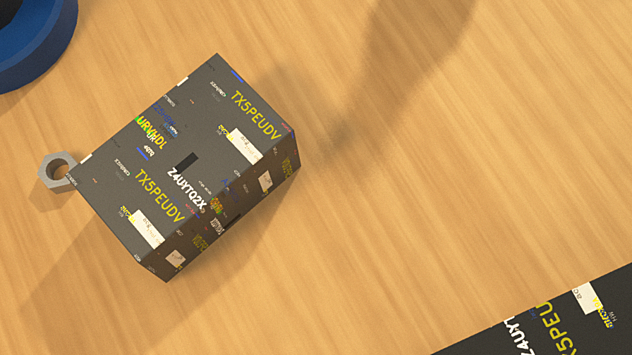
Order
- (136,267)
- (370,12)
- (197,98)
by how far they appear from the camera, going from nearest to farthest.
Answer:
(197,98) → (136,267) → (370,12)

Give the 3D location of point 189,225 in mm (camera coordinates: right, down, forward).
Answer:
(-77, 29, 417)

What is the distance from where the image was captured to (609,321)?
16.56 inches

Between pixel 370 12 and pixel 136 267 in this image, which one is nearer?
pixel 136 267

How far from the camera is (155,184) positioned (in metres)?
0.42

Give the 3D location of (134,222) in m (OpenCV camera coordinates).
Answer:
(-0.108, 0.027, 0.410)

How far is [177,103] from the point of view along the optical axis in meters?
0.43

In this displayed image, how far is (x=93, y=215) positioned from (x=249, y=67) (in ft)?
0.51

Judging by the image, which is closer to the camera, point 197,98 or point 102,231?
point 197,98

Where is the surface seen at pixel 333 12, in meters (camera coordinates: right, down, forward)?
(0.014, -0.127, 0.528)

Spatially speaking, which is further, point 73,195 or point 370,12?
point 370,12

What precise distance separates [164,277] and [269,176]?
0.10 metres

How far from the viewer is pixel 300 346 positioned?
448 mm

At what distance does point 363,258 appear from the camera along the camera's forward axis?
465mm

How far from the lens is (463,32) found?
20.37 inches

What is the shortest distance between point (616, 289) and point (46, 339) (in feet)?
1.21

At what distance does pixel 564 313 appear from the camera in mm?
423

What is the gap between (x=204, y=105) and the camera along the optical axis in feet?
1.42

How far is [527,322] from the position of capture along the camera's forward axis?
423 mm

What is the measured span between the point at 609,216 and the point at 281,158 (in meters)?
0.23

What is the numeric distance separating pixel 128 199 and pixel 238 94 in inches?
3.71

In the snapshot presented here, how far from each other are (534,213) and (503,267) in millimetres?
44

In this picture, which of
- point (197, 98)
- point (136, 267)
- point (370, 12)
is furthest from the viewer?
point (370, 12)
